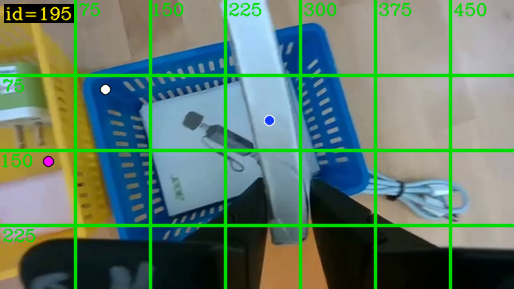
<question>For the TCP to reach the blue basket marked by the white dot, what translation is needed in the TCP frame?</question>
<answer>Left: 10.6 cm, then up: 3.4 cm, then forward: 6.5 cm</answer>
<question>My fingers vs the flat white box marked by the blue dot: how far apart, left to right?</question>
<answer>Left: 0.7 cm</answer>
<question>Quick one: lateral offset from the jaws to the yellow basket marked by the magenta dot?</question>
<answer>Left: 16.9 cm</answer>
